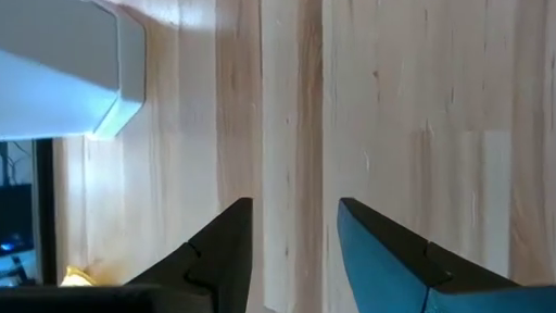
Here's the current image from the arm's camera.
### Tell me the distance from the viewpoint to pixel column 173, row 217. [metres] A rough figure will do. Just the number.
0.29

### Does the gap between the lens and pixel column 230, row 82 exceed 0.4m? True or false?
false

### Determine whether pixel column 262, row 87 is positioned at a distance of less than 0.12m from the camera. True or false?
false

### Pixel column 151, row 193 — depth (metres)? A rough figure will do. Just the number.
0.31

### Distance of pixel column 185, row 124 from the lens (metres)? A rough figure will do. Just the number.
0.27

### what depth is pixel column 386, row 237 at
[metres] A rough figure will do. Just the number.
0.08

